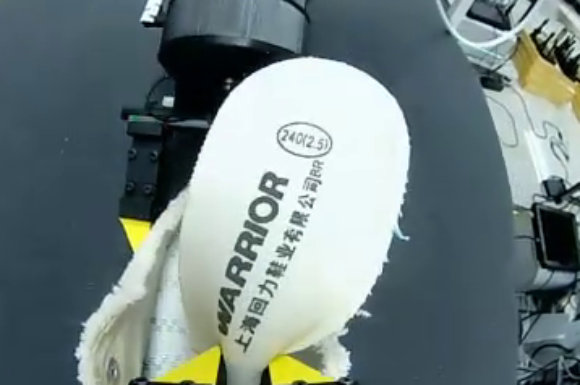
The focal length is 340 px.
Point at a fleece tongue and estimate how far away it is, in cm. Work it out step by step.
Location: (302, 165)
Opposite edges: (180, 249), (358, 308)
Size in pixels = √((358 − 180)² + (308 − 249)²) = 188 px
Real size ≈ 5.7 cm
Depth = focal length × real size ÷ size in pixels = 340 × 5.7 ÷ 188 = 10.3 cm
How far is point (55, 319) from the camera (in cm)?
21.0
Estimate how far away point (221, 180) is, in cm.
10.1
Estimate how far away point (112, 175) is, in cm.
24.8
